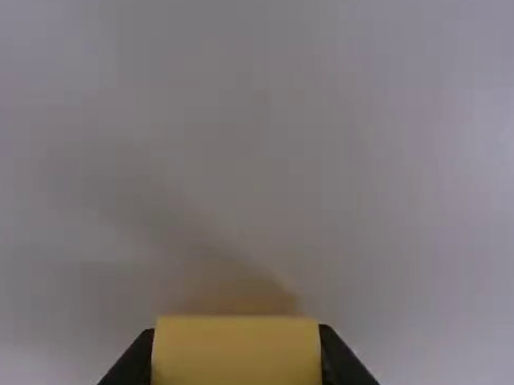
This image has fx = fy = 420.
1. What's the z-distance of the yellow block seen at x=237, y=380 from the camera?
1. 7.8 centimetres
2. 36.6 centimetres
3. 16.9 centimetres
1. 7.8 centimetres
